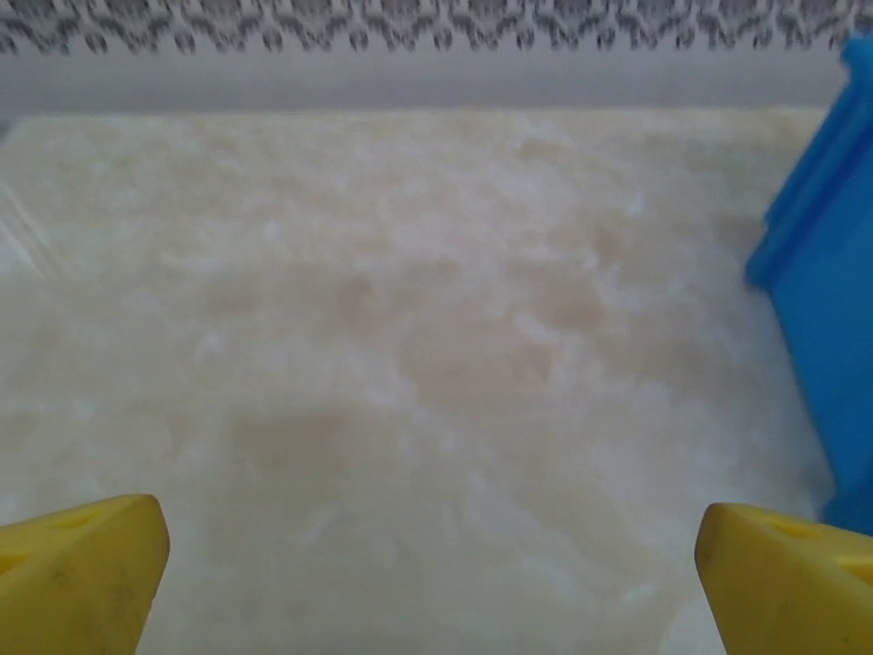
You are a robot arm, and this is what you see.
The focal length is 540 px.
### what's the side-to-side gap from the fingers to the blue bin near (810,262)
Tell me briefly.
Just about 6.9 inches to the right.

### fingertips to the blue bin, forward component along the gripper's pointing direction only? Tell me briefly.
Looks like 6.6 inches.

